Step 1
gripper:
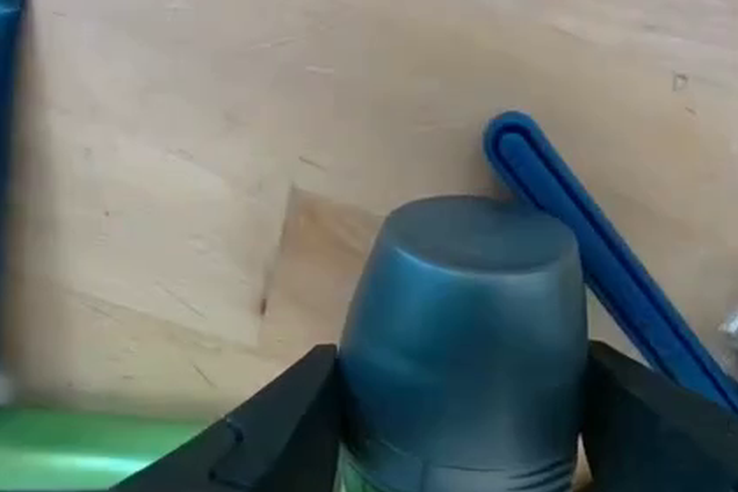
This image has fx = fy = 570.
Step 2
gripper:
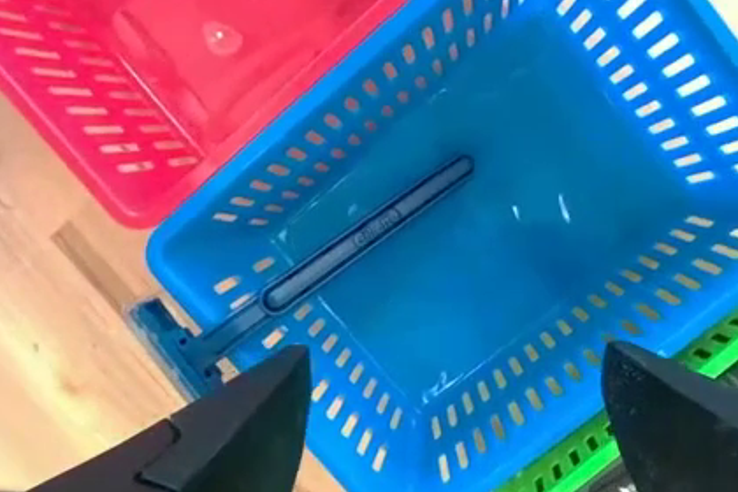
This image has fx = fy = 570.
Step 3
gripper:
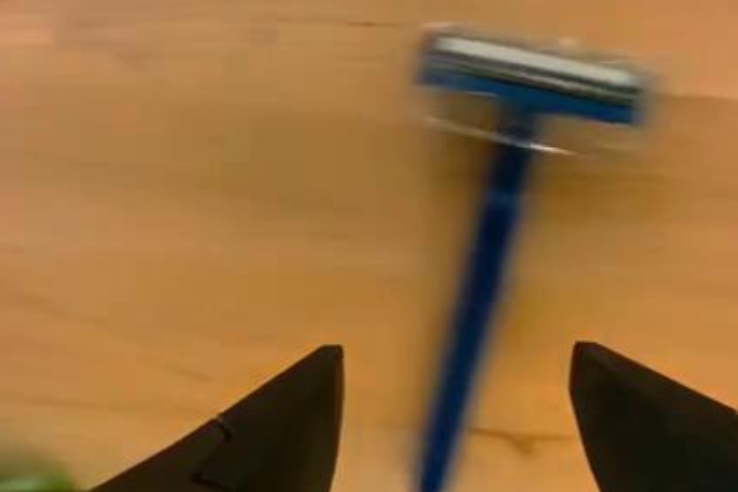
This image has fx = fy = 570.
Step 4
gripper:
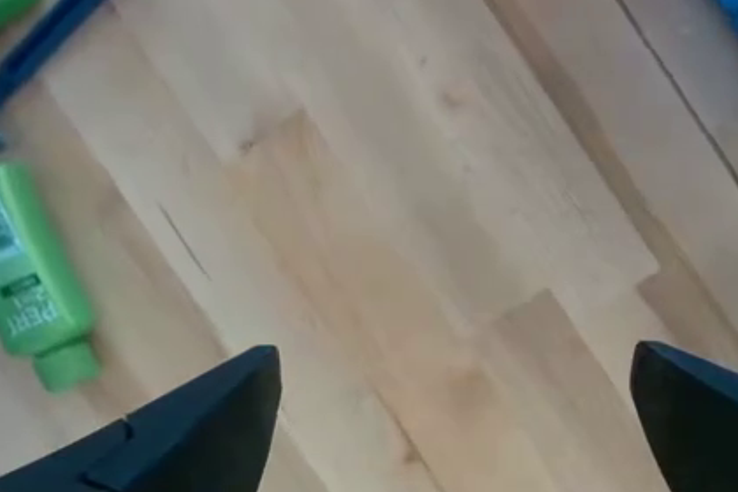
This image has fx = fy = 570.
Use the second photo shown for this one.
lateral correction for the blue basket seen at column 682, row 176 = 7.9 cm right
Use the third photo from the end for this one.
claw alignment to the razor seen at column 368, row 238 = 2.6 cm left; 0.8 cm up
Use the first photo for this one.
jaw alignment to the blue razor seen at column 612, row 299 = 2.7 cm right; 1.4 cm up
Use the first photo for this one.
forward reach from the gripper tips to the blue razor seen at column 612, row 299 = 0.5 cm
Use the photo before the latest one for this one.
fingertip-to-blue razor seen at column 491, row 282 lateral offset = 0.6 cm right
